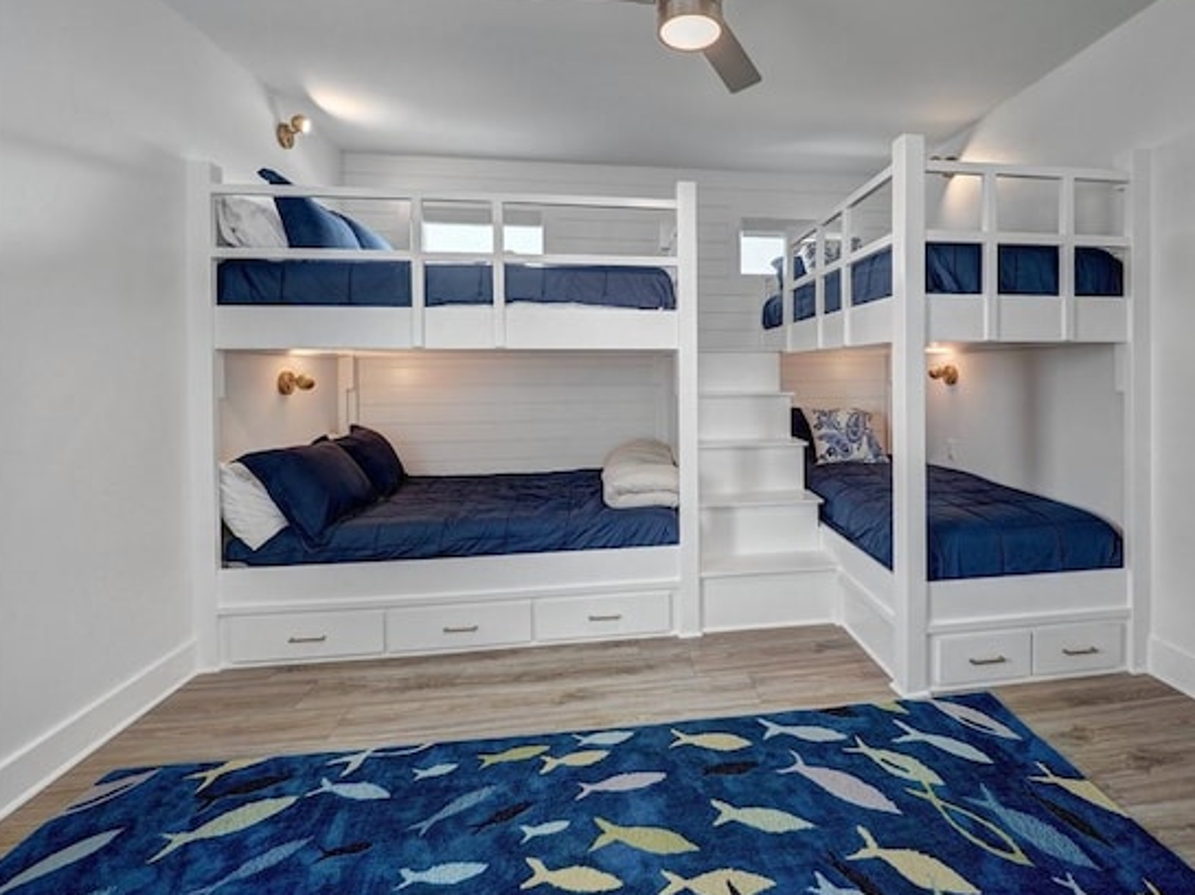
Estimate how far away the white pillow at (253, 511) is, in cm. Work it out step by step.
Opposite edges: (219, 465), (269, 541)
True size: about 38.0 cm
Size in the image = sqrt((269 - 219)^2 + (541 - 465)^2) = 91 px
Focal length: about 630 px
Distance = focal length * true size / size in the image = 630 * 38.0 / 91 = 263.1 cm
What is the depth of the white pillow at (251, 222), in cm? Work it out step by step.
Opposite edges: (216, 222), (281, 222)
True size: about 27.2 cm
Size in the image = 281 - 216 = 65 px
Distance = focal length * true size / size in the image = 630 * 27.2 / 65 = 263.6 cm
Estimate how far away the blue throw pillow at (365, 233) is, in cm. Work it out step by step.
Opposite edges: (333, 212), (389, 250)
True size: about 33.0 cm
Size in the image = sqrt((389 - 333)^2 + (250 - 212)^2) = 68 px
Distance = focal length * true size / size in the image = 630 * 33.0 / 68 = 305.7 cm
